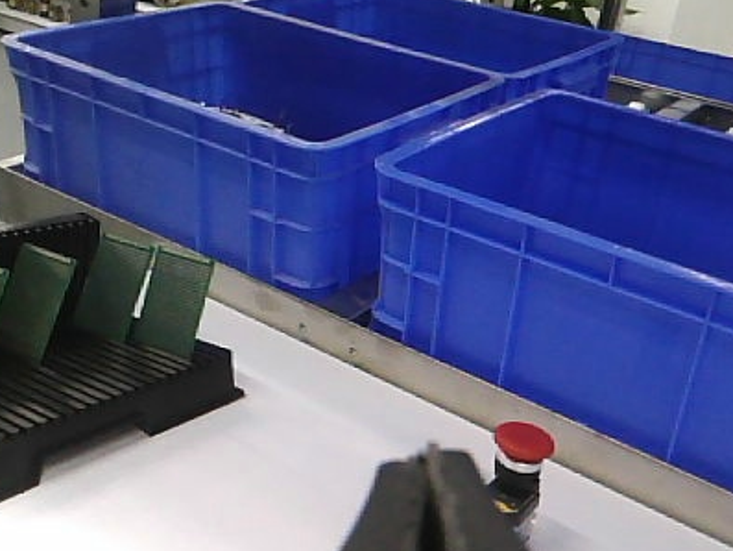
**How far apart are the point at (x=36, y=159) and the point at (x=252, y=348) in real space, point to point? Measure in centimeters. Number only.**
37

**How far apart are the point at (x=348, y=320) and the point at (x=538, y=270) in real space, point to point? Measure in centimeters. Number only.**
19

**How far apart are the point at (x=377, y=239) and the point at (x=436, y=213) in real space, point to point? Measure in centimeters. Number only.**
17

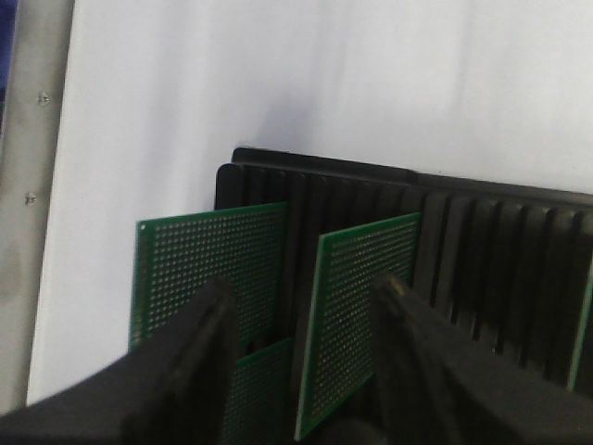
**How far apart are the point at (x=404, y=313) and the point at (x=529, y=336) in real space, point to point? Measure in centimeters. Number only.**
11

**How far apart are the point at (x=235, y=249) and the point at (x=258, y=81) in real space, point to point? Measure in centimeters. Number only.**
10

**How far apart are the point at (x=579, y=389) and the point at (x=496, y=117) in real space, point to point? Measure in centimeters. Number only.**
12

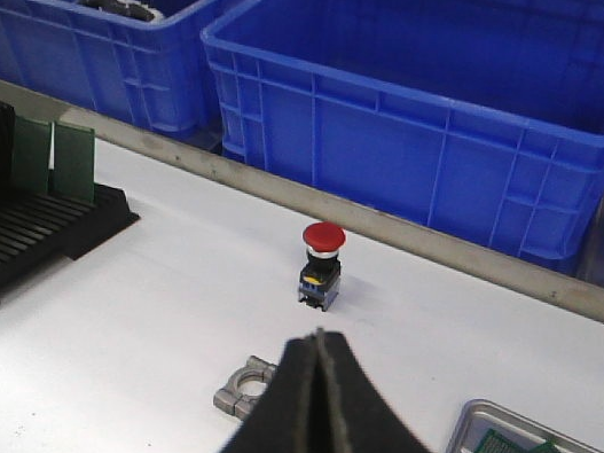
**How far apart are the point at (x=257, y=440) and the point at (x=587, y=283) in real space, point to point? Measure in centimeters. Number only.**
52

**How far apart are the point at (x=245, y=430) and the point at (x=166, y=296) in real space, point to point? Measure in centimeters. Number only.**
47

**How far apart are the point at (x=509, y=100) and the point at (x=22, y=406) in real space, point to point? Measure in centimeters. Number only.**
67

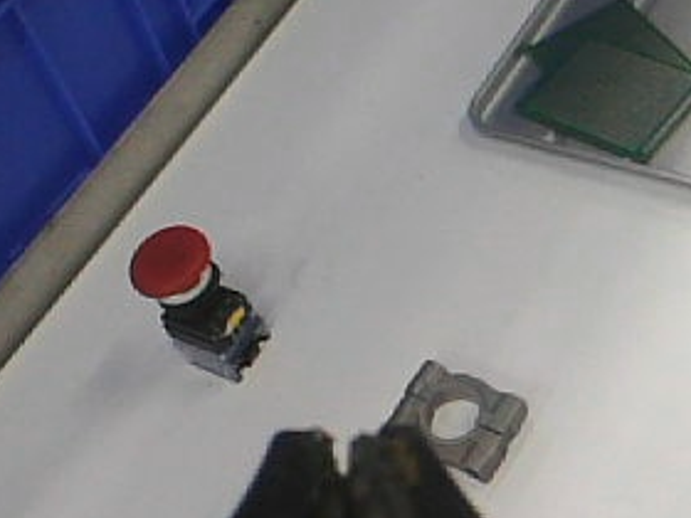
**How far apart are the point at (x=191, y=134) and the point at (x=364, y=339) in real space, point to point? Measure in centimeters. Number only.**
19

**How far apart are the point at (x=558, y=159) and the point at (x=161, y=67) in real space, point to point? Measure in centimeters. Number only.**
23

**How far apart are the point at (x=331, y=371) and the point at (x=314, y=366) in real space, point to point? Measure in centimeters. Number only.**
1

